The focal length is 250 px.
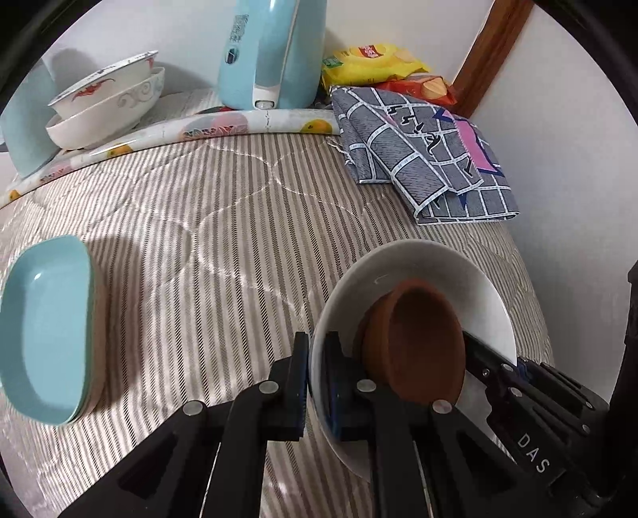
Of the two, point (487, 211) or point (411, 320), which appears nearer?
point (411, 320)

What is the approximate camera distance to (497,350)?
0.374 feet

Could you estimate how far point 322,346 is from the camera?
93 millimetres

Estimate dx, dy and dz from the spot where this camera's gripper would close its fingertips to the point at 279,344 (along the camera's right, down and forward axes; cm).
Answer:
(-2.4, 1.1, 3.1)

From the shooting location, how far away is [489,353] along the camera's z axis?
0.111 metres

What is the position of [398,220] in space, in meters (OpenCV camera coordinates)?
(0.085, -0.058, 0.235)

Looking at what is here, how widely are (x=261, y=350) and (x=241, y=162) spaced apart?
18.6cm

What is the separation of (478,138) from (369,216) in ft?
0.858

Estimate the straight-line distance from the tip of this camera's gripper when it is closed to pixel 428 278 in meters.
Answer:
0.076

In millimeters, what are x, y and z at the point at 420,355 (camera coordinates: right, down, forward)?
(59, 44, 124)

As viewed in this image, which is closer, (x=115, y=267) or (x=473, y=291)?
(x=473, y=291)

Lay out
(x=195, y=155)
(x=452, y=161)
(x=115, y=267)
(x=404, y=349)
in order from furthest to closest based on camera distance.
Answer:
(x=452, y=161), (x=195, y=155), (x=115, y=267), (x=404, y=349)

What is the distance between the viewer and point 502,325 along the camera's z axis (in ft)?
0.376

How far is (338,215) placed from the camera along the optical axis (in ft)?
0.724

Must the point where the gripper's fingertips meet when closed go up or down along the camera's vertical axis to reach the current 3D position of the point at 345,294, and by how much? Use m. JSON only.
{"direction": "up", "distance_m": 0.028}

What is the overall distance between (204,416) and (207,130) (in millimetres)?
276

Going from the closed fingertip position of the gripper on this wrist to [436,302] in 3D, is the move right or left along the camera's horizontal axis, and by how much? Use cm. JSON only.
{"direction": "right", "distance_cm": 6.7}

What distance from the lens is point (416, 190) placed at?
0.195 m

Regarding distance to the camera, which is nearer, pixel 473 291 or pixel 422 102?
pixel 473 291

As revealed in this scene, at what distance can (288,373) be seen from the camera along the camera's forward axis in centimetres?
8.6

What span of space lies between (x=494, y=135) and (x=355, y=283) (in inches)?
21.58

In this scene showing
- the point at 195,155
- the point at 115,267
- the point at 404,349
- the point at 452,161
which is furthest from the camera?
the point at 452,161

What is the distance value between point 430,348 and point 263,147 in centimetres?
25.3

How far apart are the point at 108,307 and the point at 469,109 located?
2.353ft

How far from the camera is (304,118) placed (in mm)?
245

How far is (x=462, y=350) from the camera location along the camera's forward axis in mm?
119

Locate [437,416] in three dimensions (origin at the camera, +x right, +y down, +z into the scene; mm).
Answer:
(38, 43, 60)
